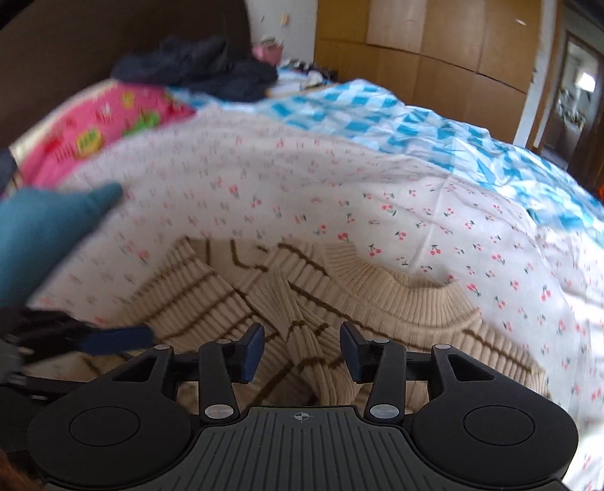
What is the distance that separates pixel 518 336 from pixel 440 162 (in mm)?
380

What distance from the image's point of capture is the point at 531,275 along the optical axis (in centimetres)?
26.6

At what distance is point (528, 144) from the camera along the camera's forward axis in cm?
177.5

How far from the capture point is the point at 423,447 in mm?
43

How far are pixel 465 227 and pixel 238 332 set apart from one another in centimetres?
31.2

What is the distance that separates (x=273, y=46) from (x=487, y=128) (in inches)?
63.59

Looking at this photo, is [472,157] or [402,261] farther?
[472,157]

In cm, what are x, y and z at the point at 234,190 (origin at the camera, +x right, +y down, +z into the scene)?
(-9.3, -9.6, 36.5)

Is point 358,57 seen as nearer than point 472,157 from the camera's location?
No

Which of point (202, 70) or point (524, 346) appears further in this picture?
point (202, 70)

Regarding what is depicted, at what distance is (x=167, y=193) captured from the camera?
35.4 cm

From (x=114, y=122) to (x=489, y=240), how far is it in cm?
73.7

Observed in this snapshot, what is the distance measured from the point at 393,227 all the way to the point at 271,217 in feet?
0.490

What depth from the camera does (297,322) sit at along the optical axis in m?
0.204

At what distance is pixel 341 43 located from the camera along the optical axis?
172.1cm

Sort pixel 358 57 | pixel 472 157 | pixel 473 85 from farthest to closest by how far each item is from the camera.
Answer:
pixel 358 57 > pixel 473 85 > pixel 472 157

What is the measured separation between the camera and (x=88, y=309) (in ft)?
0.709

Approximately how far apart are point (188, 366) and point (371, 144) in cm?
55.8

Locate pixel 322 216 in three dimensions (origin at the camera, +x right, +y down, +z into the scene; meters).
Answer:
(0.024, -0.055, 0.340)

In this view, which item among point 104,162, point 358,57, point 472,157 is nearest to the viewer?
point 104,162

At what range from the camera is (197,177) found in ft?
1.250

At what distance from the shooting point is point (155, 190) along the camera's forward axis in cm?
35.8

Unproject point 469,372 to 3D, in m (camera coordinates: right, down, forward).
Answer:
(0.051, 0.034, 0.070)
